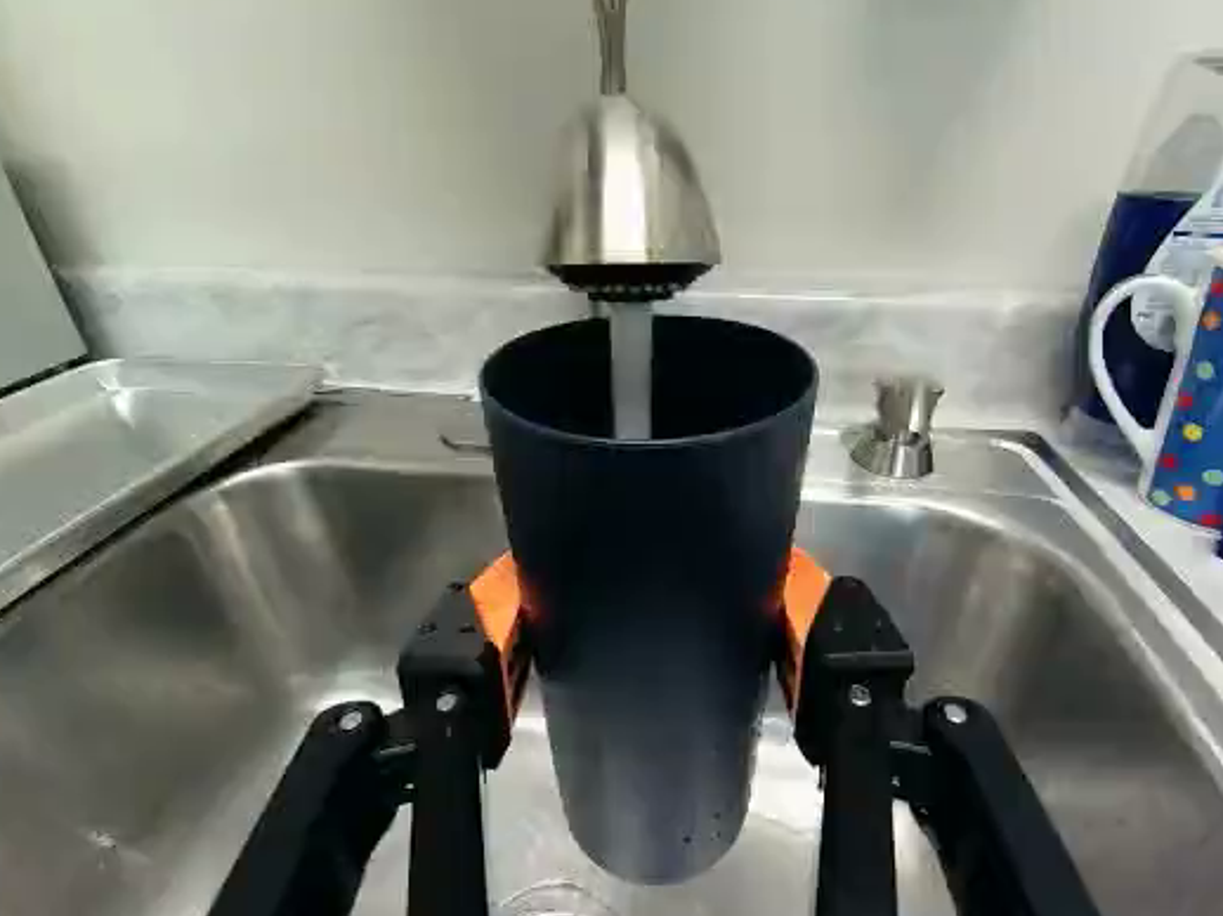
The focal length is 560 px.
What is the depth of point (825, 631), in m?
0.134
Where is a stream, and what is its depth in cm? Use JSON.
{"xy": [631, 367], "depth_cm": 16.2}
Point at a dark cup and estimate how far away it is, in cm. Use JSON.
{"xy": [650, 603], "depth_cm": 11.5}
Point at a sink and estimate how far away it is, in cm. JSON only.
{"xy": [227, 626], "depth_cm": 38.2}
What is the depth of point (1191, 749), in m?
0.210
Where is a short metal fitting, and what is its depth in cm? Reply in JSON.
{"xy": [900, 428], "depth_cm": 36.5}
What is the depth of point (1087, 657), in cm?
26.8
